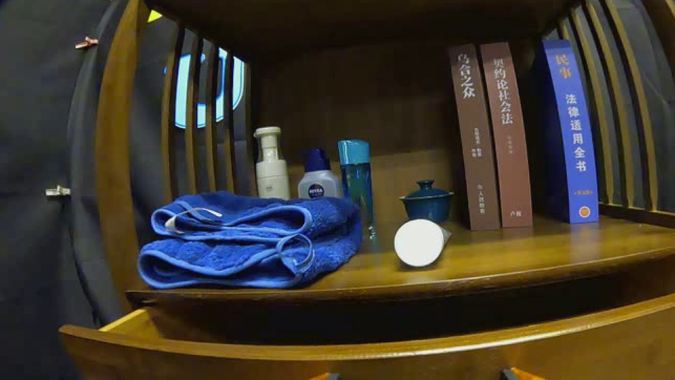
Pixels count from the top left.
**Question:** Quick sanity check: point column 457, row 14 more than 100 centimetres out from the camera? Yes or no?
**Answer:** no

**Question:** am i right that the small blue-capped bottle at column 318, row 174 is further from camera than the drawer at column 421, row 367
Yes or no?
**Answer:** yes

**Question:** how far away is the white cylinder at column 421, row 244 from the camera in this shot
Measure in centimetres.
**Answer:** It's roughly 24.3 centimetres from the lens.

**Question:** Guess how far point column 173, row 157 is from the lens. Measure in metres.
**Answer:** 0.378 metres from the camera.

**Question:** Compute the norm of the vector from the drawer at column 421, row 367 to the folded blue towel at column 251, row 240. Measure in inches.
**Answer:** ~6.7 inches

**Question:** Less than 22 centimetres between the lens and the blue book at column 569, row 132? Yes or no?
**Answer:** no

